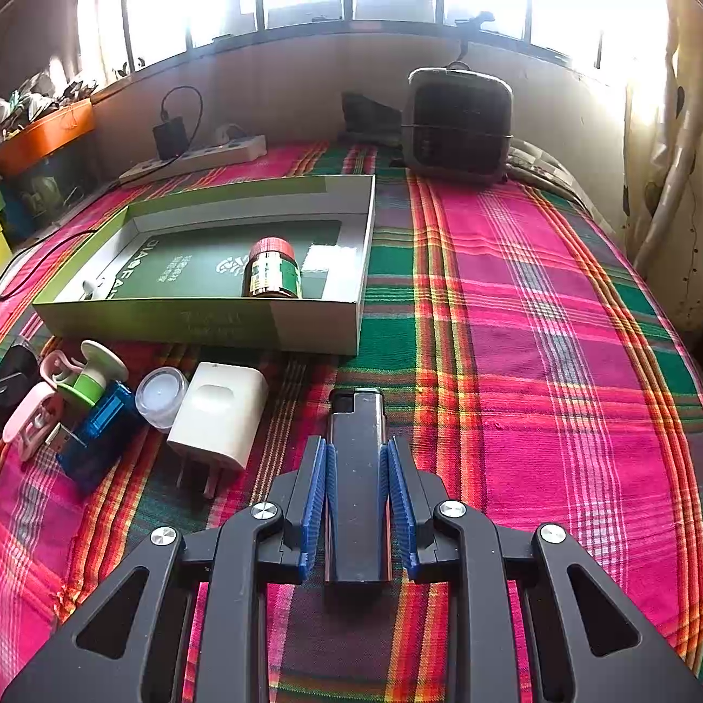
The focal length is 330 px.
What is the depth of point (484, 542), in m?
0.063
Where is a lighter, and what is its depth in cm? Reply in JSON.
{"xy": [357, 487], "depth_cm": 11.1}
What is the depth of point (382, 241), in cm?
22.9
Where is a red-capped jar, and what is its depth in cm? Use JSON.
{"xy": [273, 269], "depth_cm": 15.6}
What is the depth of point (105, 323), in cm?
16.1
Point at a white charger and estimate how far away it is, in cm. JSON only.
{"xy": [220, 414], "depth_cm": 12.0}
